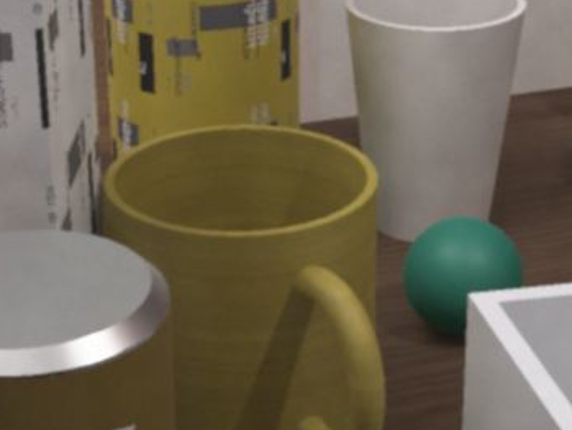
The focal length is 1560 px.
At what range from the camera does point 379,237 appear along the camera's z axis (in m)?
0.653

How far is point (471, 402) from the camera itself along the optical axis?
0.458 m

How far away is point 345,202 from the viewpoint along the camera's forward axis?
0.513 meters

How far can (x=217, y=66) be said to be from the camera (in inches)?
22.80

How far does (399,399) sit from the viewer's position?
1.772 feet

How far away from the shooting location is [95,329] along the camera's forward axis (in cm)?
33.5

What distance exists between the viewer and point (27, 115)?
0.402m

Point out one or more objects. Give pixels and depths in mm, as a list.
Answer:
- cup [433,94]: 612 mm
- mug [261,302]: 457 mm
- ball [458,269]: 554 mm
